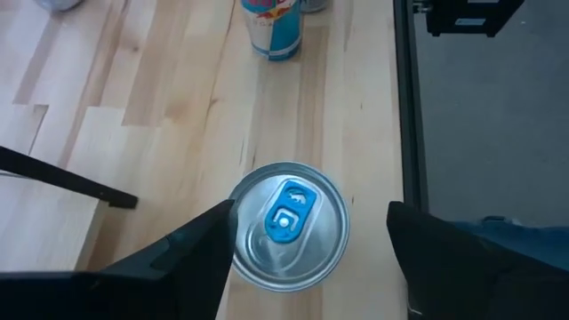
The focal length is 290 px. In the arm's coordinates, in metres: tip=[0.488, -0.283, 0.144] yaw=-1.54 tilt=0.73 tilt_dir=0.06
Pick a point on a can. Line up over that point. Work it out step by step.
Can: at (289, 223)
Going straight down, the gripper lands at: (313, 214)
Offset right in the picture ≈ -0.010 m
Offset up in the picture ≈ -0.004 m
Picture right, in the arm's axes = (cos(yaw), sin(yaw)) = (cos(-1.54), sin(-1.54)) = (0.031, -1.000)
Picture up, in the arm's axes = (-sin(yaw), cos(yaw)) = (1.000, 0.031)
Move = offset right × picture right + offset up × picture up = -0.010 × (0.031, -1.000) + (-0.004) × (1.000, 0.031) = (-0.004, 0.010) m
Target = tip + move = (0.488, -0.283) + (-0.004, 0.010) = (0.484, -0.273) m
Distance to move = √((-0.004)² + 0.010²) = 0.011 m
Lined up before the move (within 0.02 m)? 0.011 < 0.02, so yes
